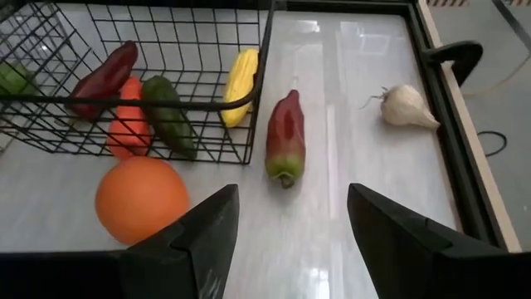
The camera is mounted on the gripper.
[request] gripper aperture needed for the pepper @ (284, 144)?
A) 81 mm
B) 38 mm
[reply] B
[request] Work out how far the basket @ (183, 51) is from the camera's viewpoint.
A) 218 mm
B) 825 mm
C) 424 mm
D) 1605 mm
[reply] C
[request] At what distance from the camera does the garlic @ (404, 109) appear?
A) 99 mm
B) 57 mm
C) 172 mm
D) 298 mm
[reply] D
